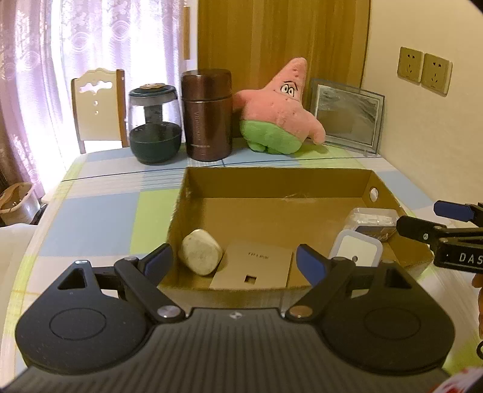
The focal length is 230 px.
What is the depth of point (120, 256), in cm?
27.7
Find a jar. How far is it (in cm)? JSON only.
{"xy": [153, 121], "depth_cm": 43.5}
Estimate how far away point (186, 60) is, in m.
0.738
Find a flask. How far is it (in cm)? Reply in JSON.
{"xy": [208, 114], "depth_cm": 43.9}
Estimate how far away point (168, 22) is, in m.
0.970
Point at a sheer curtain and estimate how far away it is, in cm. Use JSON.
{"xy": [90, 36], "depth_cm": 86.2}
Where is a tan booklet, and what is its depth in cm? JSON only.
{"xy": [253, 266], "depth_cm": 27.2}
